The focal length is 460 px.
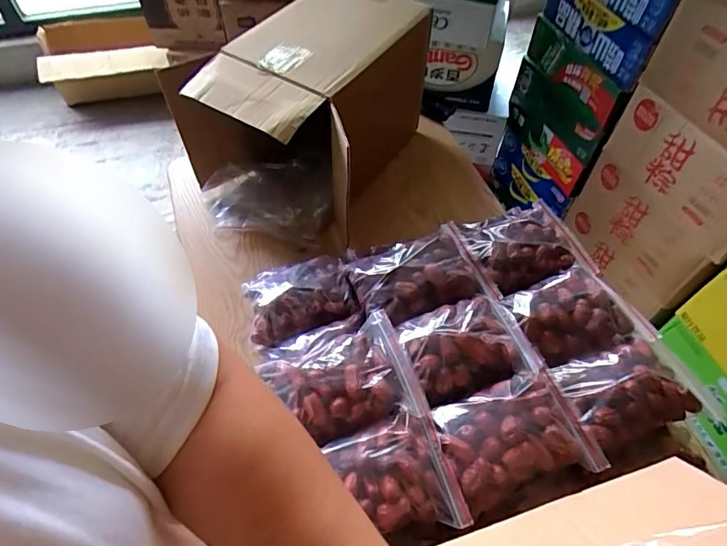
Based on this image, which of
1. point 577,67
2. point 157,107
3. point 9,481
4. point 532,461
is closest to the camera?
point 9,481

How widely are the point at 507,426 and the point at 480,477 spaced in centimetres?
5.7

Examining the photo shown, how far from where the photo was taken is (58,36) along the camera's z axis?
86.06 inches

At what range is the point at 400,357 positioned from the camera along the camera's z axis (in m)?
0.527

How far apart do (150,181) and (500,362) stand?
73.58 inches

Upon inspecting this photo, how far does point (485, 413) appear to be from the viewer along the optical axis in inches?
19.06

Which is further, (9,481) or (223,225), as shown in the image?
(223,225)

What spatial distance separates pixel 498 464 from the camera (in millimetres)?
460

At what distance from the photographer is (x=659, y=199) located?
1.136 metres

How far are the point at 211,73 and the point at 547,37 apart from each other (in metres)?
1.307

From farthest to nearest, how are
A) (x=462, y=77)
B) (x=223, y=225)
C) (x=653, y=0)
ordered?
(x=462, y=77)
(x=653, y=0)
(x=223, y=225)

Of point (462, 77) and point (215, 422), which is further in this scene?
point (462, 77)

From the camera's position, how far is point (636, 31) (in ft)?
3.743

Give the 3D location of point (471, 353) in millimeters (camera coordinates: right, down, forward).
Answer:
(122, 91, 518)

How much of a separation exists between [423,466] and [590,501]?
0.152 m

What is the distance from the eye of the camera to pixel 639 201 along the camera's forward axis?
1.184m

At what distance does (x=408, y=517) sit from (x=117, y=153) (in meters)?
2.092

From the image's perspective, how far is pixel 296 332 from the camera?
23.85 inches

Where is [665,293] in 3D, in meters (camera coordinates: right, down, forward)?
(0.781, 0.054, 1.186)

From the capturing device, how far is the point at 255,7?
1357mm

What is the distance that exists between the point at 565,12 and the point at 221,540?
1.578 metres

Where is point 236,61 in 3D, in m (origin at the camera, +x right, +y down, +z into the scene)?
(-0.192, -0.322, 0.698)

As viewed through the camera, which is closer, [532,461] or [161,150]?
[532,461]
